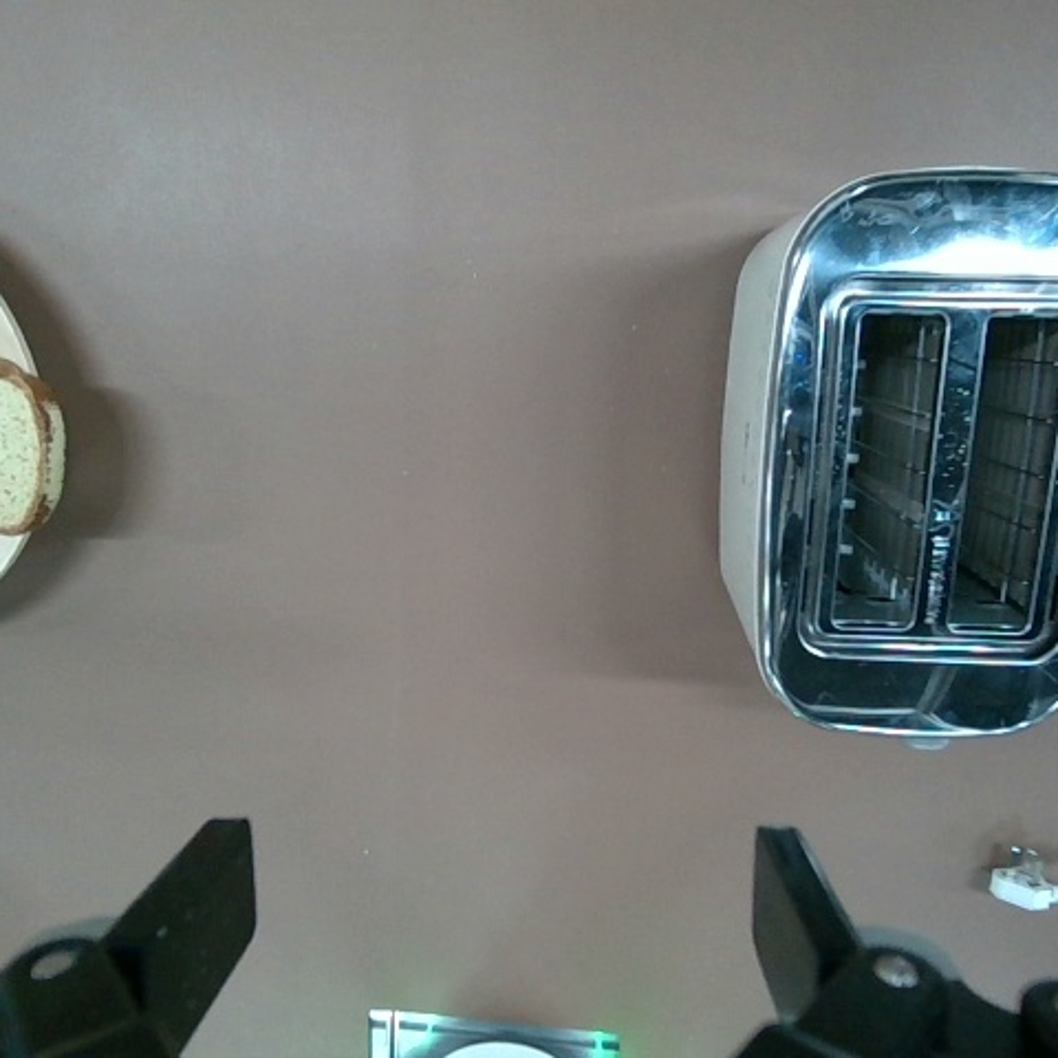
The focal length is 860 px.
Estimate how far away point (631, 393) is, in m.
0.547
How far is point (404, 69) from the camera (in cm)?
51.1
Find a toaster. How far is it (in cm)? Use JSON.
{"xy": [948, 508], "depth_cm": 37.4}
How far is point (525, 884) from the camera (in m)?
0.632
